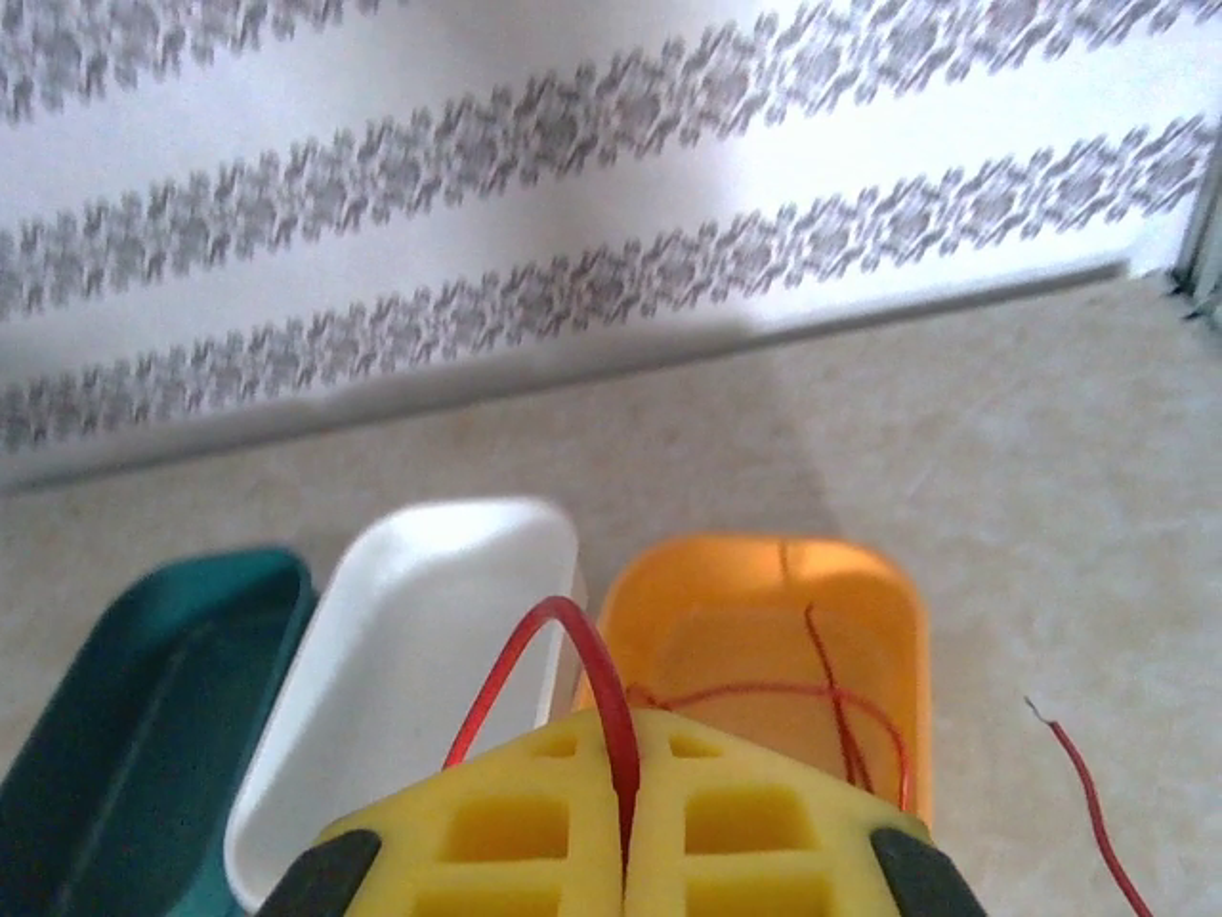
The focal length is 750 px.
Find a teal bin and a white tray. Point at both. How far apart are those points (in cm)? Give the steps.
Teal bin: at (121, 784), depth ≈ 48.5 cm
White tray: at (426, 597), depth ≈ 52.0 cm
Difference in the image plane ≈ 22.5 cm
Depth difference = 52.0 - 48.5 = 3.5 cm
Total distance = √(difference in the image plane² + depth difference²) = √(22.5² + 3.5²) = 22.8 cm
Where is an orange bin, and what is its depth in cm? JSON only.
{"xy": [707, 610], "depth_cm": 45.5}
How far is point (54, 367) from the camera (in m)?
0.68
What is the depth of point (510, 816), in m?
0.07
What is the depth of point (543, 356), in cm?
66.2
